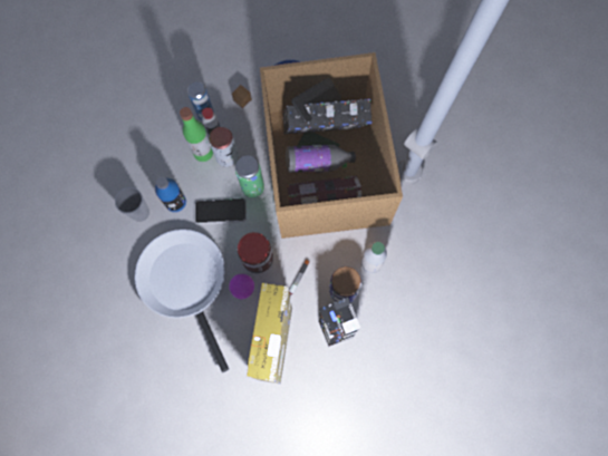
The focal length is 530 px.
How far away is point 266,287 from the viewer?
113.7 cm

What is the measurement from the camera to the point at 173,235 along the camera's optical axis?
4.728 feet

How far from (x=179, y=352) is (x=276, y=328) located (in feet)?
1.302

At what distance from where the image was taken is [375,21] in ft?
5.508

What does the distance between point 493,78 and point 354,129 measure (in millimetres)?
443

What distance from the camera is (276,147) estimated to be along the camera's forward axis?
1.550 metres

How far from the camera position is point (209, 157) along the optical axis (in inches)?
60.44

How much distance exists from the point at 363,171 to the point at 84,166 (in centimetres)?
81.5

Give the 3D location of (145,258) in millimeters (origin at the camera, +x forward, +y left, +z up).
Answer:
(1424, 430, -82)

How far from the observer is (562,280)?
4.666ft

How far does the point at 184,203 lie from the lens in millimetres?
1488

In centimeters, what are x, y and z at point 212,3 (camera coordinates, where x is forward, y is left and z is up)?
(171.3, 29.6, 72.2)

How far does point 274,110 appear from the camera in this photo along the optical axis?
157.6cm

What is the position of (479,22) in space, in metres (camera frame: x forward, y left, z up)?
(0.955, -0.305, 0.359)

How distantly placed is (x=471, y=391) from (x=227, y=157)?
2.886ft

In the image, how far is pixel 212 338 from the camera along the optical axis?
1.330 metres

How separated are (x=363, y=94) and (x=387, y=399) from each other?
84.2 cm

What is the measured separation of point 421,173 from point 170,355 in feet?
2.728
